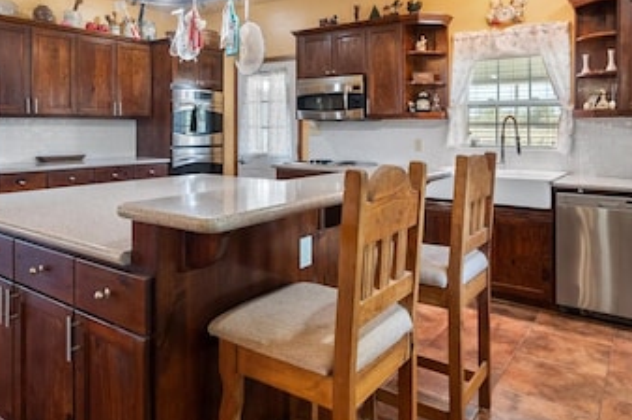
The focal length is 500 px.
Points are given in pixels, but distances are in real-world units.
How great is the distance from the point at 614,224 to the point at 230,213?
2.86 m

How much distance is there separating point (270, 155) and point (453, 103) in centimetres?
214

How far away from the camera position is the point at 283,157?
545cm

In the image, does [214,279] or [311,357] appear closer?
[311,357]

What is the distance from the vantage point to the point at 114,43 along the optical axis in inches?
196

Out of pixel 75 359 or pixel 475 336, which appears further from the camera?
pixel 475 336

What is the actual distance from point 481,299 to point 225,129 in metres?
4.02

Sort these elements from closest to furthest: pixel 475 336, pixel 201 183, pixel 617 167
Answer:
pixel 201 183 < pixel 475 336 < pixel 617 167

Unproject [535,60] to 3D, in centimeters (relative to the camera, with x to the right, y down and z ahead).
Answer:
(178, -123, 397)

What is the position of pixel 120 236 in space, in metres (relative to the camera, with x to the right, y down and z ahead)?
(-0.62, 0.07, 1.58)

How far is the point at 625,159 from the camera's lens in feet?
12.3

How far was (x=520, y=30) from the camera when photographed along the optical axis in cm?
391

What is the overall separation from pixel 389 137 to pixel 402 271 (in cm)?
338

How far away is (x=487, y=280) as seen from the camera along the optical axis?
7.57 ft

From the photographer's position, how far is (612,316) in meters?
3.38

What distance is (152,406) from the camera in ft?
4.74

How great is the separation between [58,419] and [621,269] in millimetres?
3171

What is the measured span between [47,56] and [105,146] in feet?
4.07

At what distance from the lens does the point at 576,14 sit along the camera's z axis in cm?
366

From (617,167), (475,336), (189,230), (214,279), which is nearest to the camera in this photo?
(189,230)

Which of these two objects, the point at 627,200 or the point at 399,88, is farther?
the point at 399,88

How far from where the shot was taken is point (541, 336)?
3.21m

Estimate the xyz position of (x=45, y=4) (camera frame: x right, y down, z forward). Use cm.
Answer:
(-272, -207, 473)
